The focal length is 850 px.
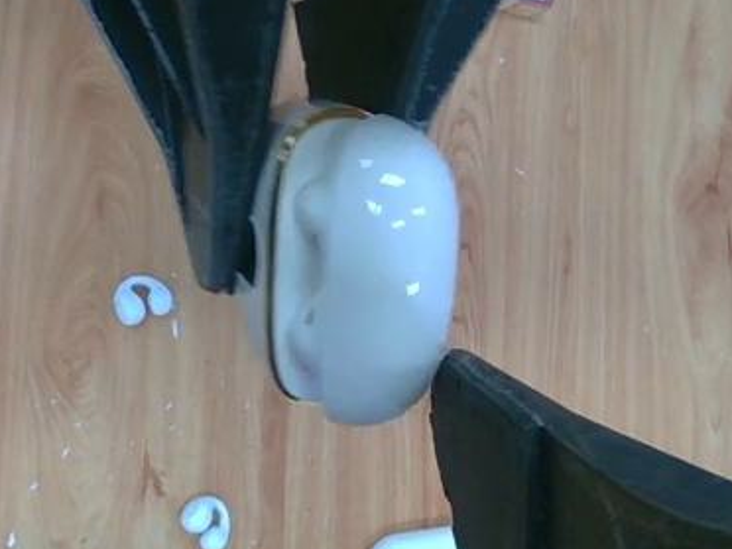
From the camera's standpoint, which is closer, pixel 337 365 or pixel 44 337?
pixel 337 365

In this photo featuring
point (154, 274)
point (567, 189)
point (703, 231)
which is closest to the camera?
point (154, 274)

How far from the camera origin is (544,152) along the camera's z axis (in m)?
0.512

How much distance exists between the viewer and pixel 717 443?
0.560 m

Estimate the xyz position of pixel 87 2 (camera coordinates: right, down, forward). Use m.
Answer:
(-0.052, -0.051, 0.152)

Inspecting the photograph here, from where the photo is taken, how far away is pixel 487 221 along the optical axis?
0.493 metres

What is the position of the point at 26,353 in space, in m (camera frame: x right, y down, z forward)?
(-0.160, 0.037, 0.380)

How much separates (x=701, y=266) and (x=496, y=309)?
0.489 ft

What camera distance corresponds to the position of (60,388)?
1.267 feet

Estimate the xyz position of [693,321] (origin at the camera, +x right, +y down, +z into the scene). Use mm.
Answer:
(196, 29, 555)

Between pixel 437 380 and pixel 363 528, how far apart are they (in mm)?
334

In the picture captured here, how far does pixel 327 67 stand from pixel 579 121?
388mm

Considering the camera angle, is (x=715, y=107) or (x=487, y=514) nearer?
(x=487, y=514)

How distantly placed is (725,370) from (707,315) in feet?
0.120

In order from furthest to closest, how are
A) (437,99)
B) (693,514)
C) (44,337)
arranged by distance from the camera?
1. (44,337)
2. (437,99)
3. (693,514)

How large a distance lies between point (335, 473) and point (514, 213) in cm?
17.9

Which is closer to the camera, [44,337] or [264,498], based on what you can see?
[44,337]

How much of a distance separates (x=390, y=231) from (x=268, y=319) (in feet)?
0.091

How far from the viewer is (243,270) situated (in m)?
0.154

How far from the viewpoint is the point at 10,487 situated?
0.374 metres

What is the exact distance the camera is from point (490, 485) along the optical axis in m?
0.118

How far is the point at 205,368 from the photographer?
41.8 centimetres

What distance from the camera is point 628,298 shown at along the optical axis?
0.534 m
